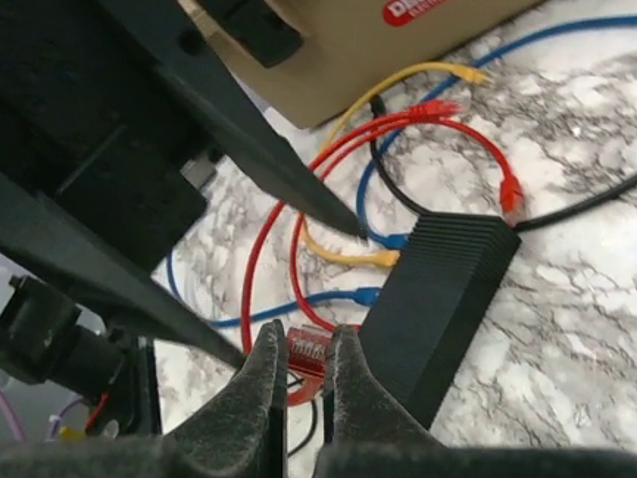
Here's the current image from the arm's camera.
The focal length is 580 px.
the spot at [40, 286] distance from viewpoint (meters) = 0.537
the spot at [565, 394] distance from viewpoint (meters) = 0.273
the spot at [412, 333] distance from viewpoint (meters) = 0.330
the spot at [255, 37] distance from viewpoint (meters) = 0.517
